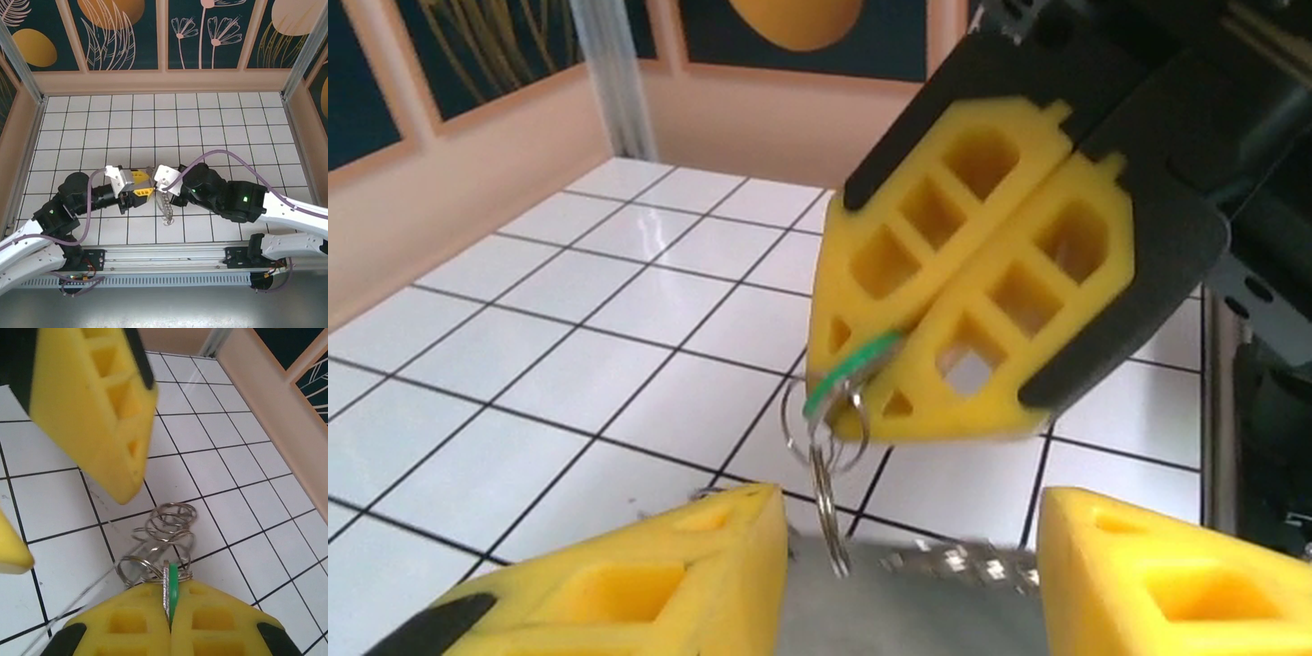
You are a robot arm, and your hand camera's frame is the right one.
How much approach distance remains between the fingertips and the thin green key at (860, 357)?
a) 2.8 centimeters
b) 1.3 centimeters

a)

